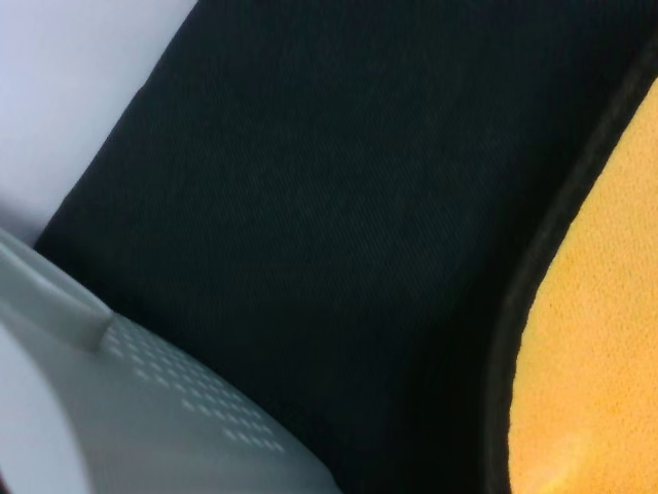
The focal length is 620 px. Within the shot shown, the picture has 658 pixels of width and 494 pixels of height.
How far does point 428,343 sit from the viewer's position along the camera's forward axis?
0.776 feet

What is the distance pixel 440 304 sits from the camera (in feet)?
0.78

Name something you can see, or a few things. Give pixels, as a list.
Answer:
- box wall [154,413]

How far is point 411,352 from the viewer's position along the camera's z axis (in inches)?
9.28
